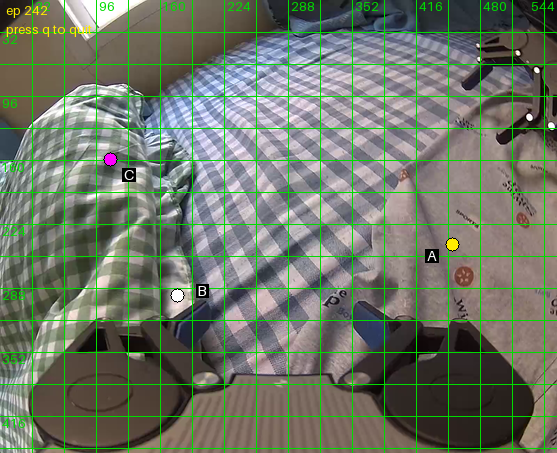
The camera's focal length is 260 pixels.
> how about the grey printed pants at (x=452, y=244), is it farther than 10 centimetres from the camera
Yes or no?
Yes
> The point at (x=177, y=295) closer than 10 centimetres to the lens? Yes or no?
No
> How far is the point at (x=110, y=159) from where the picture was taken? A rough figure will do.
20 centimetres
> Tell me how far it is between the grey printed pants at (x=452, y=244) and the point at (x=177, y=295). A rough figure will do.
23 centimetres
